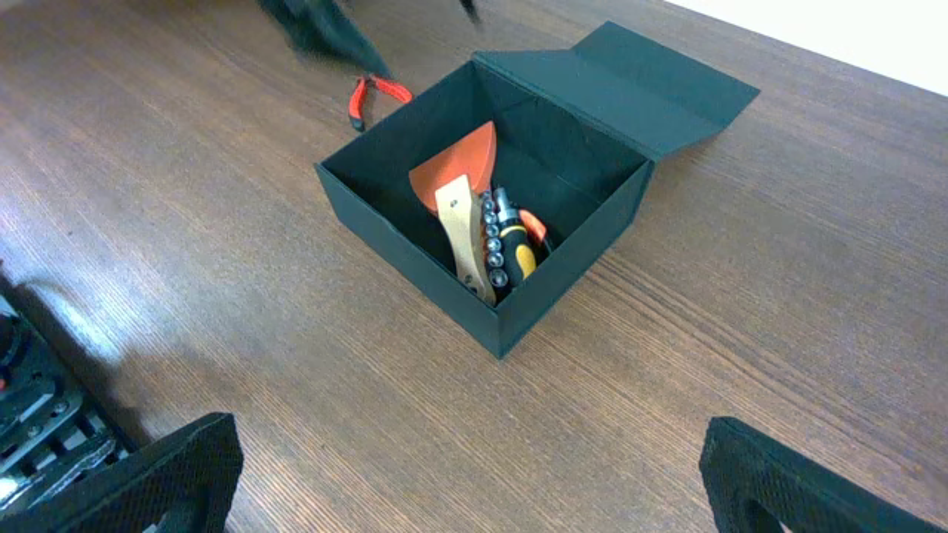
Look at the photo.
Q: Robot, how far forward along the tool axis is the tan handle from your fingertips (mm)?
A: ~318 millimetres
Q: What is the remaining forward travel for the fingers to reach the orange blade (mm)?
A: ~364 millimetres
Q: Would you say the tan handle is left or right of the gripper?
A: left
